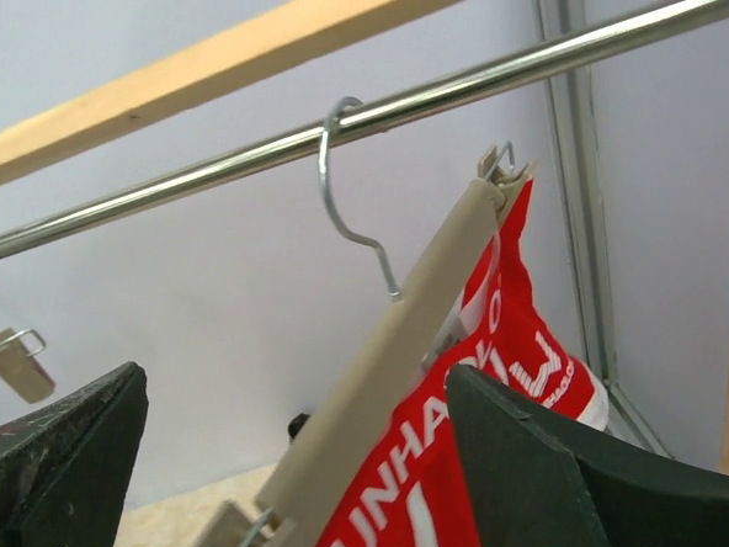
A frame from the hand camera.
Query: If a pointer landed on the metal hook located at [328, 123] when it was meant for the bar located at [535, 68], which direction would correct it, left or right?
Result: right
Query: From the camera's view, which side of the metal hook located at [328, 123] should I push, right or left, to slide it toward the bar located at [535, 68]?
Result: left
